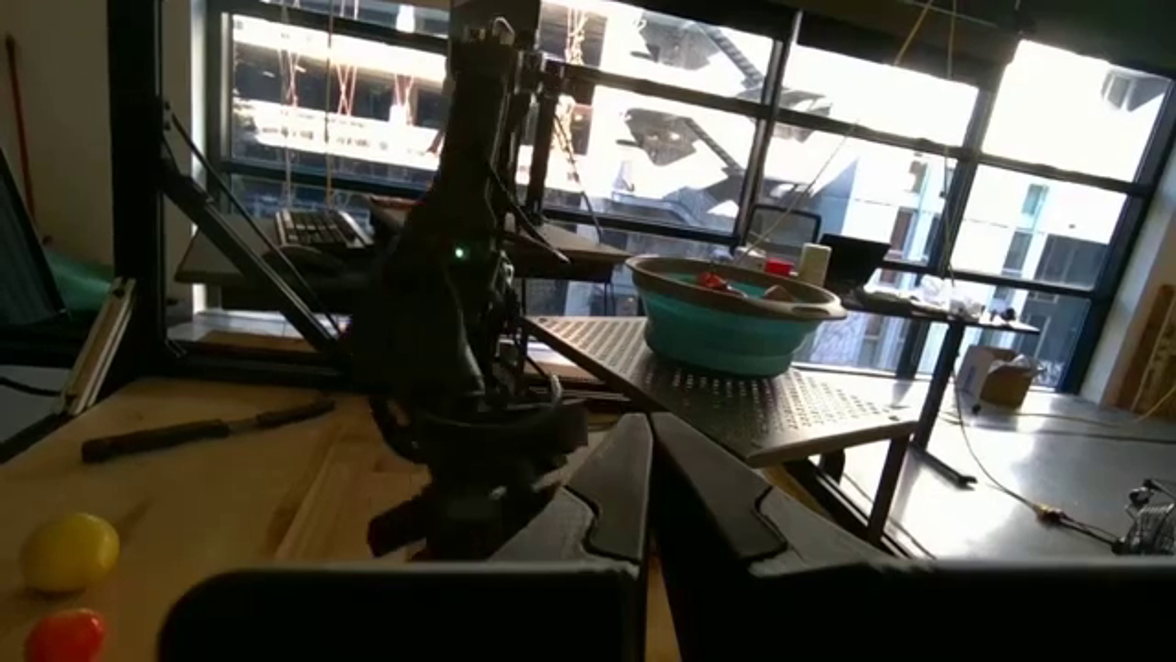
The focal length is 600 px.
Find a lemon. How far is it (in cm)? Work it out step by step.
Position in the image: (70, 545)
Edge pixels: (69, 513), (69, 591)
Span in pixels = 591 - 513 = 78 px
Actual span: about 4.4 cm
Depth = focal length * actual span / span in pixels = 600 * 4.4 / 78 = 33.8 cm
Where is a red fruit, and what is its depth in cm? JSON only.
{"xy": [67, 635], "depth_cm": 29.9}
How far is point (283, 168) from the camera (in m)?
3.238
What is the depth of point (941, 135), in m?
3.741
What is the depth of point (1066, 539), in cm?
243.9
